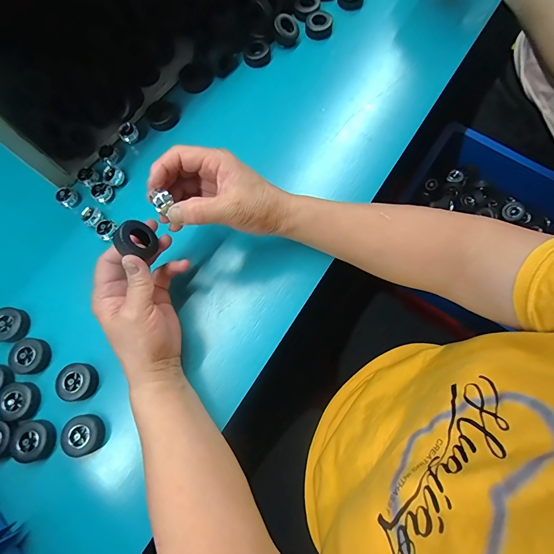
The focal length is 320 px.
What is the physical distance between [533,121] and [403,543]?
2.386 feet

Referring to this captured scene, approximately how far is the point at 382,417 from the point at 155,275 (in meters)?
0.307

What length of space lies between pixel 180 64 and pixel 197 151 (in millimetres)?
263

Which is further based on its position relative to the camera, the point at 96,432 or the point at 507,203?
the point at 507,203

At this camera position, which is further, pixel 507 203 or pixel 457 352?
pixel 507 203

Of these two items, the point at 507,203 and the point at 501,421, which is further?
the point at 507,203

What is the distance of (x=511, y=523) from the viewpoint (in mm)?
180

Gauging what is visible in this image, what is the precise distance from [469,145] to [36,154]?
70.6 cm

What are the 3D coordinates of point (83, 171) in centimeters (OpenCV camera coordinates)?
(-24.5, -13.3, 40.5)

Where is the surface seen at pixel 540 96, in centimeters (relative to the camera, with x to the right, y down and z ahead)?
(48.3, -33.0, 60.8)

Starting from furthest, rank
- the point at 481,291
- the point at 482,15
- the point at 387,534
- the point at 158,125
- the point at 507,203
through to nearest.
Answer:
1. the point at 507,203
2. the point at 482,15
3. the point at 158,125
4. the point at 481,291
5. the point at 387,534

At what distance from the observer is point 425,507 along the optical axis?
21.7 cm

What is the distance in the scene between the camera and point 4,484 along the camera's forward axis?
31.6cm

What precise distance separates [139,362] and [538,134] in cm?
76.3

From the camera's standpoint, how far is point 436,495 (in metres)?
0.219

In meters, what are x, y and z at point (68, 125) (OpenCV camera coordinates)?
(-0.263, -0.191, 0.406)

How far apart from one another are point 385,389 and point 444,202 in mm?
417

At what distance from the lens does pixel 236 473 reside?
293mm

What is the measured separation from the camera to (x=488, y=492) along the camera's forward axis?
200 mm

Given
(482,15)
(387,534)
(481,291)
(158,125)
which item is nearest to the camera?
(387,534)

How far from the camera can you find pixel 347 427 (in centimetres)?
41.4

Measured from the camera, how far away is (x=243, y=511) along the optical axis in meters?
0.271

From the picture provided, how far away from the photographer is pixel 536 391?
0.223 m
